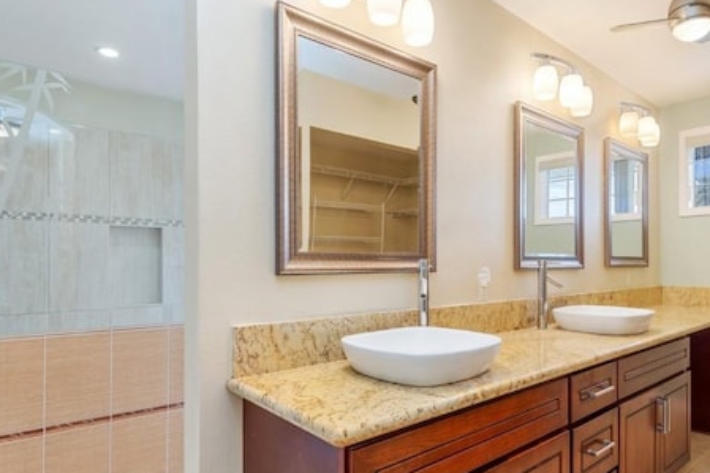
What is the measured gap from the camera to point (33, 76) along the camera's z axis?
2.51 meters

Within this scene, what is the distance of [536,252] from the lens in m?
2.17

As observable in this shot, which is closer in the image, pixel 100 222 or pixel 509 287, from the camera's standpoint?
pixel 509 287

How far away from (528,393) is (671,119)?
10.0 ft

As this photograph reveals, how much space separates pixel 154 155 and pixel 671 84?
3.35 m

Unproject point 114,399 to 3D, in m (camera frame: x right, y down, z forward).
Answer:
(-1.21, 0.85, 2.44)

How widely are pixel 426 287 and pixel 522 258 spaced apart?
2.42 feet

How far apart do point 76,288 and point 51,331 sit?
0.28 m

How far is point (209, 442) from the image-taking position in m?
1.26

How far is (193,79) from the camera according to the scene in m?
1.31

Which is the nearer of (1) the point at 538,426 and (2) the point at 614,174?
(1) the point at 538,426

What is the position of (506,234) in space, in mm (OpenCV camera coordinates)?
(728, -6, 2053)

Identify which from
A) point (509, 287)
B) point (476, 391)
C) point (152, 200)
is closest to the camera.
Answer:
point (476, 391)

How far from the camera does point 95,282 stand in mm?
2608

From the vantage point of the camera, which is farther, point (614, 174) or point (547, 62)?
point (614, 174)

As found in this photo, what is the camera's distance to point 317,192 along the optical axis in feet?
4.92

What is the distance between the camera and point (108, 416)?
2410mm

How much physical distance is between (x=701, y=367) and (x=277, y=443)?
287 cm

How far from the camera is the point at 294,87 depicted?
1436 mm

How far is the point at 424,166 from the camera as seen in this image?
5.71ft

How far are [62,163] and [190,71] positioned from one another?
5.32ft

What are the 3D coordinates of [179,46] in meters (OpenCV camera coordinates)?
(-0.85, -0.93, 2.43)

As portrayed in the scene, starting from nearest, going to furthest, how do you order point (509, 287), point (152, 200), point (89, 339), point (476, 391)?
point (476, 391) → point (509, 287) → point (89, 339) → point (152, 200)
